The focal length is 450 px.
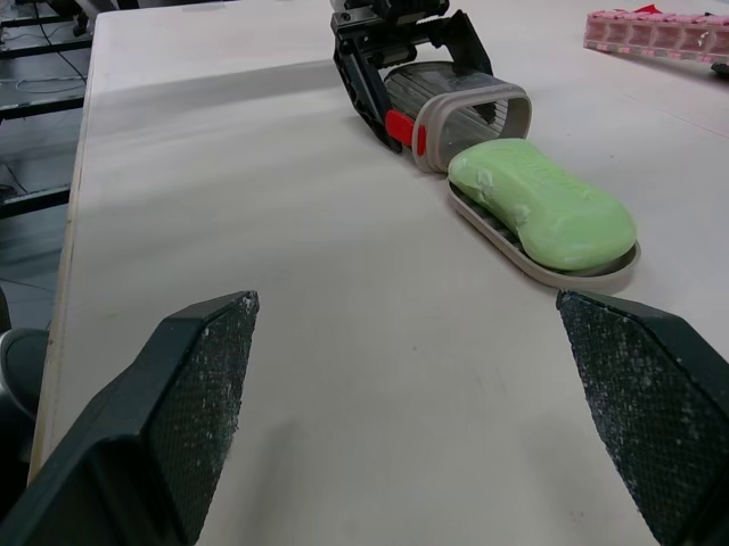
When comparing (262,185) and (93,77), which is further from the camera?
(93,77)

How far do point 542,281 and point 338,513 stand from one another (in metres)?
0.114

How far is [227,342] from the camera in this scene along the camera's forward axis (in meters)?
0.084

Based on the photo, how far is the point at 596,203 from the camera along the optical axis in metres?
0.177

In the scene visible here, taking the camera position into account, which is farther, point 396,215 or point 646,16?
point 646,16

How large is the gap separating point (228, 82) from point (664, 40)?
1.160 ft

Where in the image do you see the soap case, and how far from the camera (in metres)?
(492, 223), 0.197 metres

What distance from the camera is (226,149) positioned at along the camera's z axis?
266 mm

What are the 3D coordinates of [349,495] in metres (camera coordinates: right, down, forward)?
(-0.005, 0.057, 0.115)

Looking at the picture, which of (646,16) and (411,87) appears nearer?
(411,87)

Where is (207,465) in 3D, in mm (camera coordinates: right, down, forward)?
(-27, 32, 74)

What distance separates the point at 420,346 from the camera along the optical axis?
0.500 ft

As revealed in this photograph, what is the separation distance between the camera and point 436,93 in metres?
0.236

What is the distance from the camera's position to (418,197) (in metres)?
0.224

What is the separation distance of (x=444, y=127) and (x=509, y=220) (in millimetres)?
74

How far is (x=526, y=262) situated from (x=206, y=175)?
0.562 feet

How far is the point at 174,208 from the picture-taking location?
21.6 cm

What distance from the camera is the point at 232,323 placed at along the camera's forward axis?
0.088 meters
